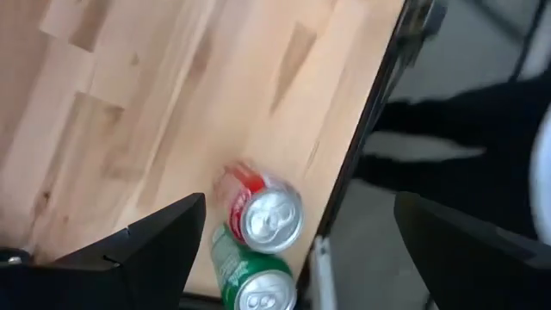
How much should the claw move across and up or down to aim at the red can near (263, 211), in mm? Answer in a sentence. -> Move 21mm left and 58mm down to align with the red can near (263, 211).
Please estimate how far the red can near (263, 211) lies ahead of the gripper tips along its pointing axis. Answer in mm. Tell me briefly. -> Still 92mm.
